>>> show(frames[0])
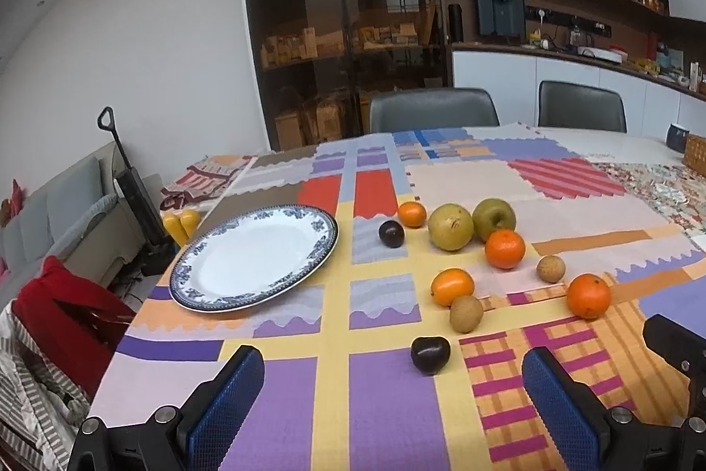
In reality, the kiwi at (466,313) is 1 in wide.
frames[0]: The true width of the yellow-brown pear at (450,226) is 2 in.
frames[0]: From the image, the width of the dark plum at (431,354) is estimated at 1 in.
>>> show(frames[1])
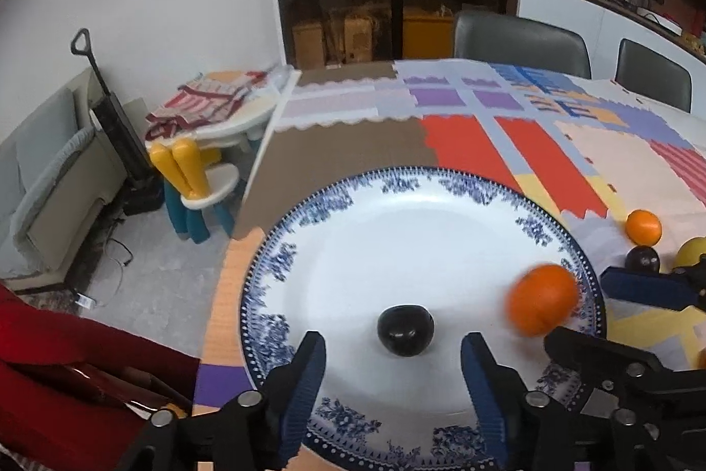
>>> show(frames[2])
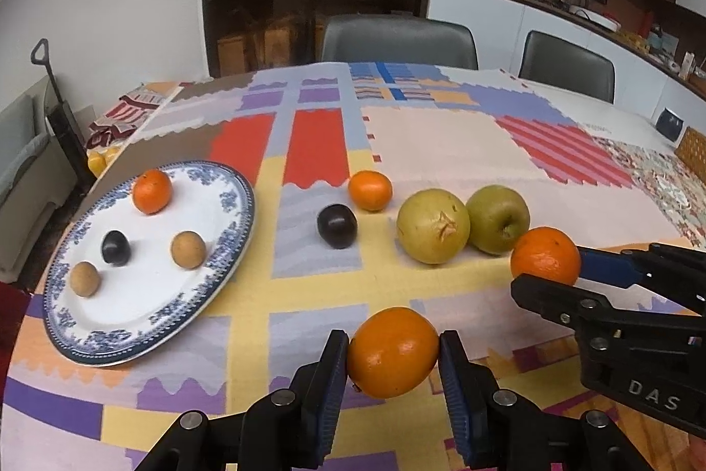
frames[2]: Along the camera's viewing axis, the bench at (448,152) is 13 in out.
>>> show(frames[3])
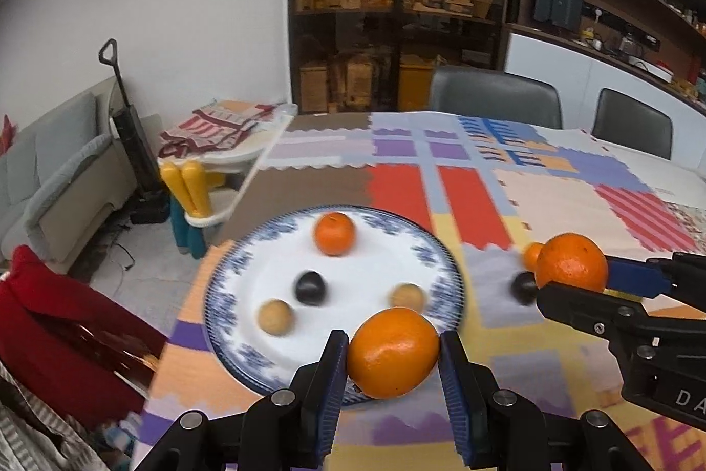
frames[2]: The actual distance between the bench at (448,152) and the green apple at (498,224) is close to 6 in.
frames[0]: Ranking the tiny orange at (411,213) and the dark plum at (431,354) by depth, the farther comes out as the tiny orange.
